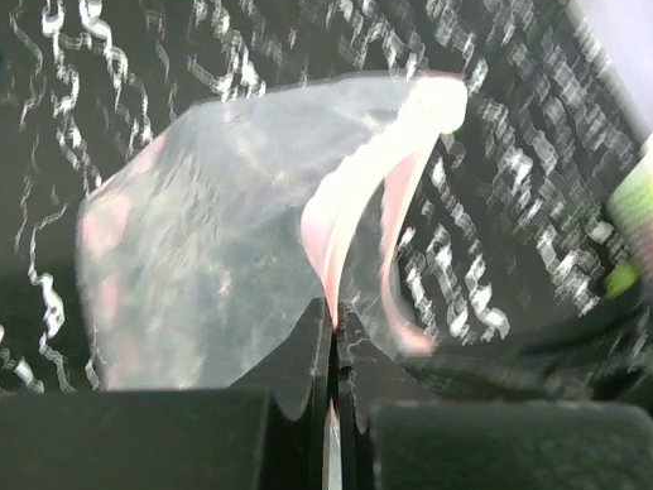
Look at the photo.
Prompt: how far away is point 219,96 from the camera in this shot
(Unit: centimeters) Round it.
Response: Depth: 55 centimeters.

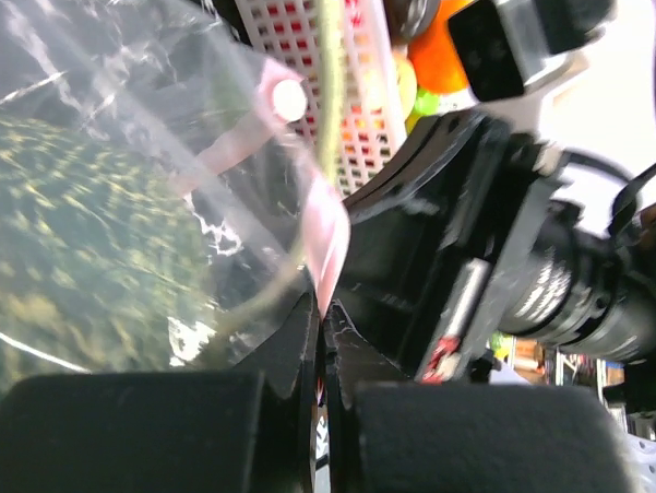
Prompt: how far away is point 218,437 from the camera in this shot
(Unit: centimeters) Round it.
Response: Depth: 3 centimeters.

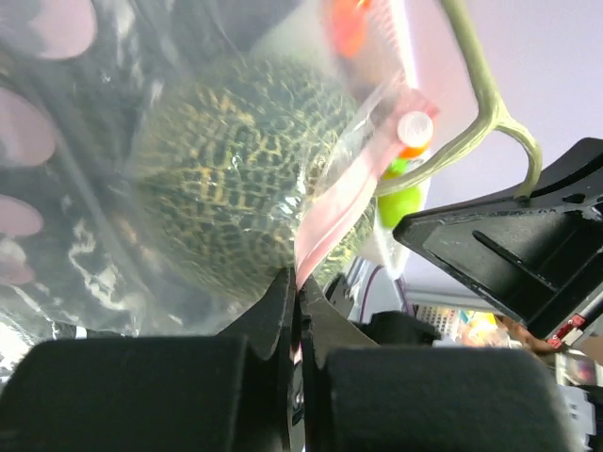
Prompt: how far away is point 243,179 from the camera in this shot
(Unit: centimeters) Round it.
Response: Depth: 14 centimeters.

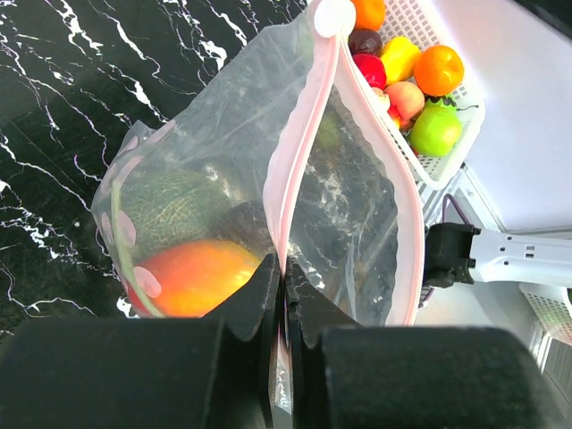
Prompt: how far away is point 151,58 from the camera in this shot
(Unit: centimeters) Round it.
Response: Depth: 43 centimeters.

